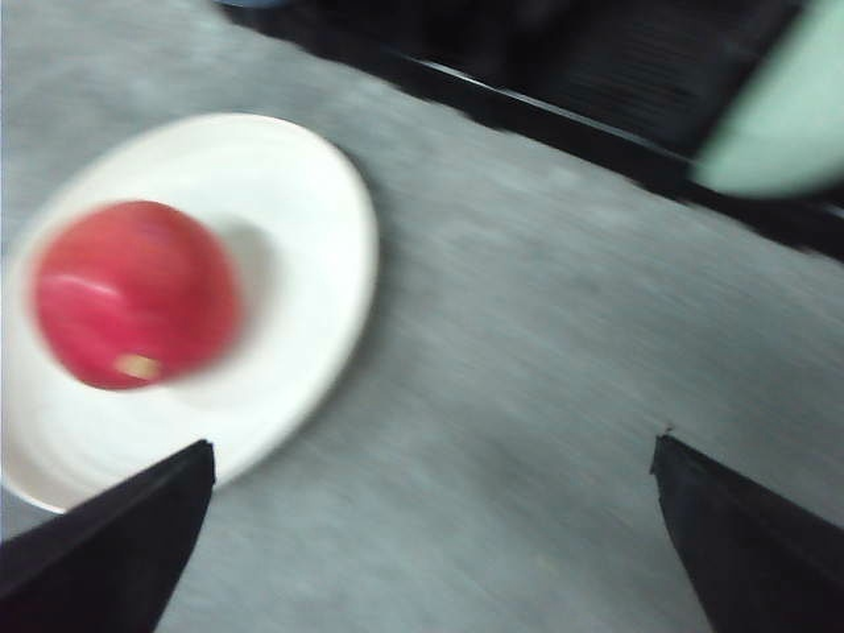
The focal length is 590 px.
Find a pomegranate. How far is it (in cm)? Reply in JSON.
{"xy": [133, 294], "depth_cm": 22.1}
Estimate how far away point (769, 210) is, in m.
0.222
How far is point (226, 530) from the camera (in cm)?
24.1
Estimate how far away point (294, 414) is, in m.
0.232
